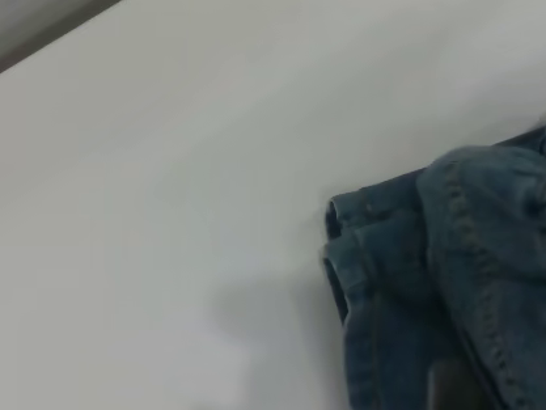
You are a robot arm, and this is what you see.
Please estimate how far point (12, 332) lies from point (97, 165). (in metres) From point (12, 332) to point (97, 165) it is 0.092 m.
What's the range from the camera to point (262, 132) (metres)? From the viewpoint of this photo, point (262, 132) is 0.420 m away.
Can you tell how much farther the camera is from point (8, 15) than from point (12, 332) (metres)? The depth of point (8, 15) exceeds that of point (12, 332) by 0.087 m.
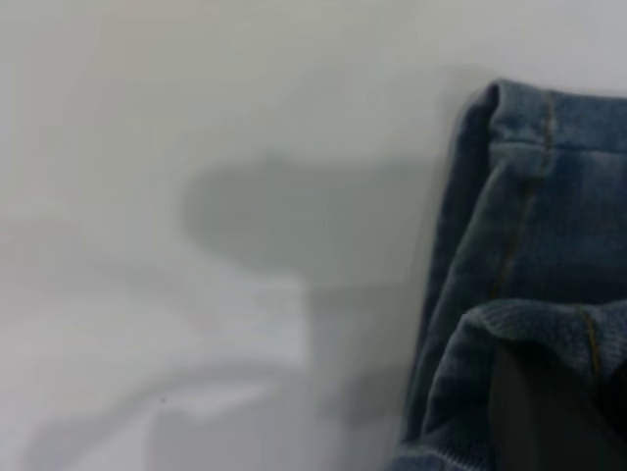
Please estimate how far point (208, 315) lies from the leg hem at (563, 123). (in metres) From point (208, 315) to the leg hem at (563, 123) it is 0.106 m.
What's the range from the camera to the leg hem at (563, 123) (metres)? From the viewpoint of this photo, the leg hem at (563, 123) is 0.161 m away.
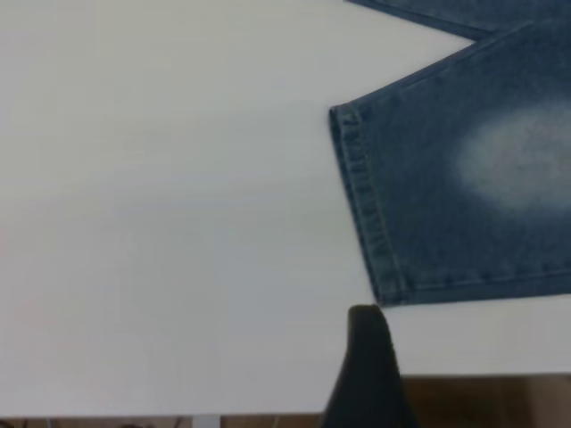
Please estimate how far the leg hem at (361, 201) lies from point (270, 409). (in metres) From the leg hem at (361, 201) to point (270, 409) it is 0.173 m.
What's the range from the camera to point (241, 52) (metres)? From the viewpoint of this photo, point (241, 52) is 0.522 m away.
